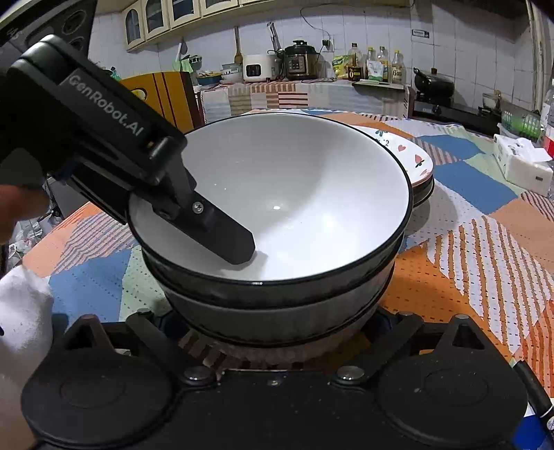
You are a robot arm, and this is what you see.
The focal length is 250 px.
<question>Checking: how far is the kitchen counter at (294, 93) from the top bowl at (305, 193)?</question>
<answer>1.446 m</answer>
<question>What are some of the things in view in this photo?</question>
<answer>Bowls, a plate, a patterned tablecloth, bottles, cabinets, a black gripper</answer>
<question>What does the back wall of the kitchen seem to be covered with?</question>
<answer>The back wall seems to be covered with white tiles.</answer>
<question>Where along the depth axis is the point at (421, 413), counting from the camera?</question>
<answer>0.038 m</answer>
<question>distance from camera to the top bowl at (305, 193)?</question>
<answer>0.157 m</answer>
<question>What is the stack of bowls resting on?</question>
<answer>The stack of bowls is resting on a table with a colourful patterned covering.</answer>
